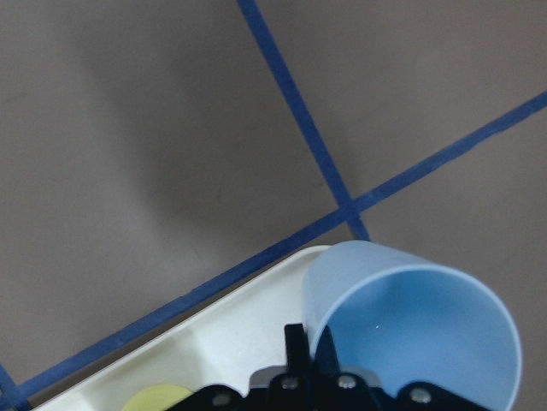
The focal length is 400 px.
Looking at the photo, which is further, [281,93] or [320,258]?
[281,93]

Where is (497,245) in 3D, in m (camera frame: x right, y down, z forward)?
(0.160, 0.028, 0.286)

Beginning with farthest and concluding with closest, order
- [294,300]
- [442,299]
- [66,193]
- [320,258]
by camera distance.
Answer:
[294,300] → [66,193] → [320,258] → [442,299]

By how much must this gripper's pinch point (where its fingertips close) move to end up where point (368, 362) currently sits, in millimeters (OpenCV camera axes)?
(35, 21, 40)

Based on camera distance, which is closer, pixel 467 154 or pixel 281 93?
pixel 281 93

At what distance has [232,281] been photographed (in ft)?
0.843

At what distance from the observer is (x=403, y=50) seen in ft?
0.842

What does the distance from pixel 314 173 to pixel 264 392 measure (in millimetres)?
162

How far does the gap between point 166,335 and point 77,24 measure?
19.0 cm

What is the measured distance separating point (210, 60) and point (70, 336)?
190mm

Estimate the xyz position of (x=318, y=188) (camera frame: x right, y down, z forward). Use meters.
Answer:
(0.028, -0.012, 0.259)

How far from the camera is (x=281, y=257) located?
0.854 feet

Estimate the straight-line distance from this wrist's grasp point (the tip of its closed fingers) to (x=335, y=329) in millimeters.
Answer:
59

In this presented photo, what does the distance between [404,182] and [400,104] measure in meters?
0.052

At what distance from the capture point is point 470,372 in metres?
0.170

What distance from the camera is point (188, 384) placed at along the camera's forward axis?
10.17 inches

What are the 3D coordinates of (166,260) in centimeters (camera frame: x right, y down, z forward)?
(-6.9, 3.4, 24.9)

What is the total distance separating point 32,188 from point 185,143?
9.2cm

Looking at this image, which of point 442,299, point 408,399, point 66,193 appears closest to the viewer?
point 408,399

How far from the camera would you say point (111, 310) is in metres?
0.247

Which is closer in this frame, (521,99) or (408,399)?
(408,399)

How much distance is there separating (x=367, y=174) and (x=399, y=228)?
0.146 feet

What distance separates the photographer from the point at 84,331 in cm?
24.6

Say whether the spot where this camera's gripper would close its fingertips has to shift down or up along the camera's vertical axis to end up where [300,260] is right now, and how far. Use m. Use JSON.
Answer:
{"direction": "up", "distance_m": 0.023}

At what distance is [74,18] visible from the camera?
0.224 metres

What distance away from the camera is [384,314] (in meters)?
0.218

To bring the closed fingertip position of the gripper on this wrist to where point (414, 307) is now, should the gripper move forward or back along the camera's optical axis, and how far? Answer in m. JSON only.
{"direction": "forward", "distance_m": 0.044}
